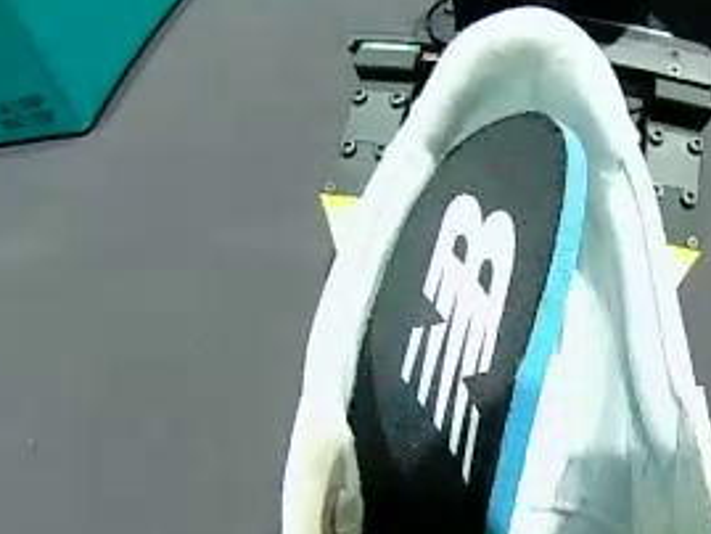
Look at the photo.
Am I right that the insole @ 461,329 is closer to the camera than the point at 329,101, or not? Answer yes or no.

yes

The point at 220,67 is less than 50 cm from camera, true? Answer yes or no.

yes

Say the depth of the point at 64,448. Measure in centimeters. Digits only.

21.4

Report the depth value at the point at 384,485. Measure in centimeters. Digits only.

12.4

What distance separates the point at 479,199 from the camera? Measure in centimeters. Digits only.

13.0

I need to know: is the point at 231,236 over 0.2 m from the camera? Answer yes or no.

yes

